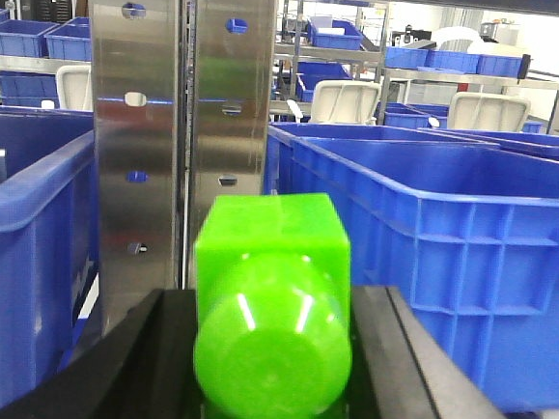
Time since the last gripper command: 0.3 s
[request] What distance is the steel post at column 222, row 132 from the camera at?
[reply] approximately 29.2 cm
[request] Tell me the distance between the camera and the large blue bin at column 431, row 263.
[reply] approximately 31.2 cm
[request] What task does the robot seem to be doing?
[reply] It seems to be handling a bright green object near some large blue bins.
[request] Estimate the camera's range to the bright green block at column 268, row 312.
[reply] approximately 8.1 cm
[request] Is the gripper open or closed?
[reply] Closed around an object
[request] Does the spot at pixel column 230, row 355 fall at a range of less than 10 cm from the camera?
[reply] yes
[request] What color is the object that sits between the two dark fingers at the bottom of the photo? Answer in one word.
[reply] Green
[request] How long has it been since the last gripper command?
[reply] It has been 0.3 s since the last gripper command.
